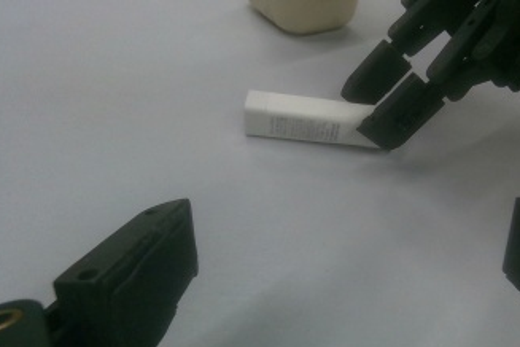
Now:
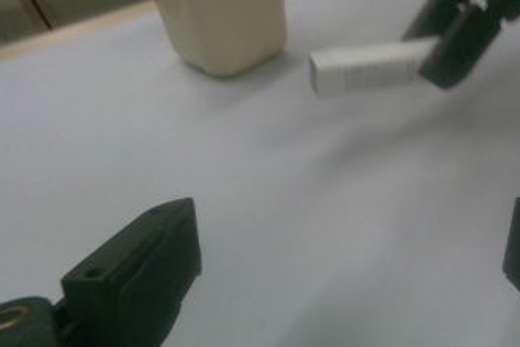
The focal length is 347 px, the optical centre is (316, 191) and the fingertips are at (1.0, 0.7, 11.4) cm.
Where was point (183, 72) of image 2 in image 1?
[252, 19]
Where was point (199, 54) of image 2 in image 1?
[273, 6]
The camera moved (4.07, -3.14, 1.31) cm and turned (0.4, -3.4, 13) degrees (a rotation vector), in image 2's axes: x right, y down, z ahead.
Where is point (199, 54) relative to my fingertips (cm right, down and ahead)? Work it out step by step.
In image 1: (273, 6)
Lens distortion: small
Without the rotation = (273, 6) rotated by (-0.4, 3.4, -13) degrees = (254, 23)
Shift in x = 254 - 199 = 55 px
Pixels from centre = 254 - 316 = -62 px
Depth = (focal length * move right - pixels from centre * move ahead) / shift = (347 * 4.07 - (-62) * 1.31) / 55 = (1412.29 - (-81.22)) / 55 = 1493.51 / 55 = 27.2 cm
Right of the camera = (x - centre x) * depth / focal length = (199 - 316) * 27.2 / 347 = -9.2 cm
Down from the camera = (y - centre y) * depth / focal length = (54 - 191) * 27.2 / 347 = -10.7 cm
Offset = (right, down, depth) - fingertips = (-9.2, -10.7, 27.2) - (1.0, 0.7, 11.4) = (-10.2, -11.4, 15.8) cm
Is that point where the fingertips would close? no
